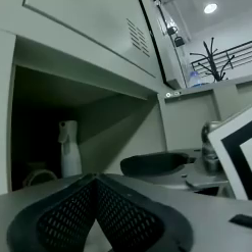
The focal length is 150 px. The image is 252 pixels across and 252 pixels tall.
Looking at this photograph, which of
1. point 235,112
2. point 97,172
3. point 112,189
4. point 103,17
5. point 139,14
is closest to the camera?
point 112,189

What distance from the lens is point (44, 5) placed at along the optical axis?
3.53 inches

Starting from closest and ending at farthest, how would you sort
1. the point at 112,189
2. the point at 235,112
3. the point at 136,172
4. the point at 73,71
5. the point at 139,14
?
the point at 112,189
the point at 73,71
the point at 136,172
the point at 235,112
the point at 139,14

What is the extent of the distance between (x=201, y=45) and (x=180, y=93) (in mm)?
6034

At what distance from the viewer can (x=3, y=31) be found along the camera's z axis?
0.207 feet

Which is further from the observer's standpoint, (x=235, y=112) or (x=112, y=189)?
(x=235, y=112)

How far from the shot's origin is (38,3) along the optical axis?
84 millimetres

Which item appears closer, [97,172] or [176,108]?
[176,108]

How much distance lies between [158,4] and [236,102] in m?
0.60

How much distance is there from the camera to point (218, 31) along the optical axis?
14.683 ft

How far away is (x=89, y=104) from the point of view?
0.39 metres

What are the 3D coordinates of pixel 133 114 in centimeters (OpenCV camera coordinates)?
(1.5, -2.3, 32.8)

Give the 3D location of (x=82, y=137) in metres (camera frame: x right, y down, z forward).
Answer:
(-0.117, 0.033, 0.408)

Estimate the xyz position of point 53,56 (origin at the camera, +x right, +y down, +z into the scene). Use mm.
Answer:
(-56, -54, 103)

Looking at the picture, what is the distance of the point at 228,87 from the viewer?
251 millimetres

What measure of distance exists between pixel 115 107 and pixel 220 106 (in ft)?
0.70

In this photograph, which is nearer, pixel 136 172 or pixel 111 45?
pixel 111 45

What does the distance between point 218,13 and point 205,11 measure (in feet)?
1.52

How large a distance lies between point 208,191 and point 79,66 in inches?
6.10

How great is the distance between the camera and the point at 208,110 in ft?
0.87

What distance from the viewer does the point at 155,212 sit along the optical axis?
66 millimetres

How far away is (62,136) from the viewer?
355 millimetres

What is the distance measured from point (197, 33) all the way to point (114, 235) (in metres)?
6.45
